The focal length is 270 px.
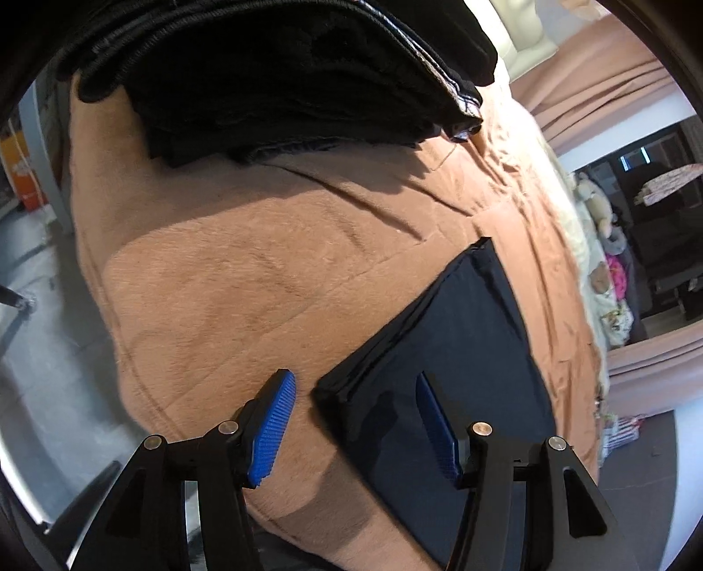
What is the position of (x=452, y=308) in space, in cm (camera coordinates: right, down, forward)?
(7.7, 0.3, 19.9)

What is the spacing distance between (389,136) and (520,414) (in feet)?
0.966

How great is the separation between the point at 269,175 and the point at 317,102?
0.160 feet

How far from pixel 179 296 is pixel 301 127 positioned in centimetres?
10.6

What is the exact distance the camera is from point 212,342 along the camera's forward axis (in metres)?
0.098

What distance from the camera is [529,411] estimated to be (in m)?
0.238

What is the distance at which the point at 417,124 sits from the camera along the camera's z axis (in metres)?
0.186

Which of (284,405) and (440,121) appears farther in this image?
(440,121)

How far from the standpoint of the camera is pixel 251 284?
0.114 meters

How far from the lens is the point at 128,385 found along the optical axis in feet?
0.243

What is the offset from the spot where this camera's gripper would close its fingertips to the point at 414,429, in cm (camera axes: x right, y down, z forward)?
(3.7, 3.9, 1.5)

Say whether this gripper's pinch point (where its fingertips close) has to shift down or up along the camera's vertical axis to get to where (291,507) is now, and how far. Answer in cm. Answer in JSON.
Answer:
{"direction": "down", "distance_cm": 5.7}

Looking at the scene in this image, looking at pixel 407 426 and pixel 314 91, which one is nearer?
pixel 314 91

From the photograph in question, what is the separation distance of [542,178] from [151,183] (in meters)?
1.023

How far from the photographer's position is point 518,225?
0.433 m

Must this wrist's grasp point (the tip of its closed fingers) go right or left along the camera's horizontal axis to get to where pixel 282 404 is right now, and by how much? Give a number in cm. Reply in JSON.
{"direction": "left", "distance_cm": 2.6}

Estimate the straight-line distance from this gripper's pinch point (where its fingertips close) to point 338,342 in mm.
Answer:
18

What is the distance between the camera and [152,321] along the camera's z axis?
0.084m

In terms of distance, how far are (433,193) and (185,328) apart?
0.804ft

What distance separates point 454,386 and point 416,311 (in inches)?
2.49

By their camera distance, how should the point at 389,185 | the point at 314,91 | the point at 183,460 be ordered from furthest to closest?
the point at 389,185 → the point at 314,91 → the point at 183,460

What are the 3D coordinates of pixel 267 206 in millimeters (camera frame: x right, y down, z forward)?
(-44, -51, 129)

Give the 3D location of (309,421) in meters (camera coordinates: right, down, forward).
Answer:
(-0.019, 0.053, 0.115)

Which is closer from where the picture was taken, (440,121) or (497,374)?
(440,121)

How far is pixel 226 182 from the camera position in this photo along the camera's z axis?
0.382ft

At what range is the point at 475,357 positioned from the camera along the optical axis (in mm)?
201

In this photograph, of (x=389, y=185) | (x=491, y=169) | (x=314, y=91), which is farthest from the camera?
(x=491, y=169)
